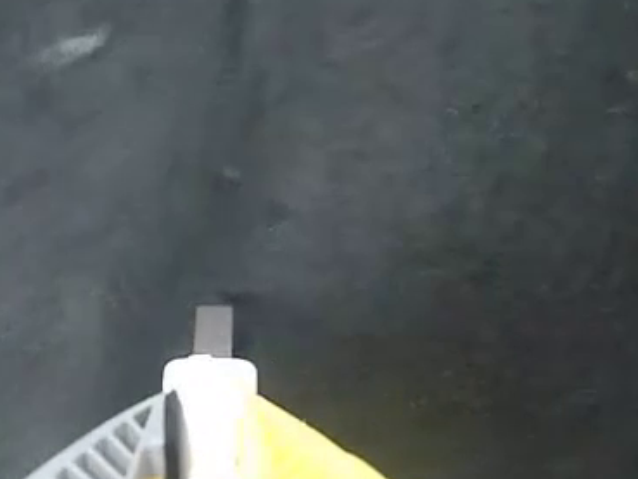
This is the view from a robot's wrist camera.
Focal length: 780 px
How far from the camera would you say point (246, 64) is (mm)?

In this image, the depth of point (246, 64) is roughly 134 mm.

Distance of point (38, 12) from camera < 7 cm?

No.

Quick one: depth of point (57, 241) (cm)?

The camera is separated from point (57, 241) by 13.2 cm.

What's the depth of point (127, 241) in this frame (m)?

Point (127, 241) has a depth from the camera of 0.133 m.

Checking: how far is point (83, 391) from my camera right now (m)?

The range from the camera to point (83, 391) is 0.134 m.

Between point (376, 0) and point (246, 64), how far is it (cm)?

The distance separating point (246, 64) and point (376, 0) is roughly 2.4 cm.

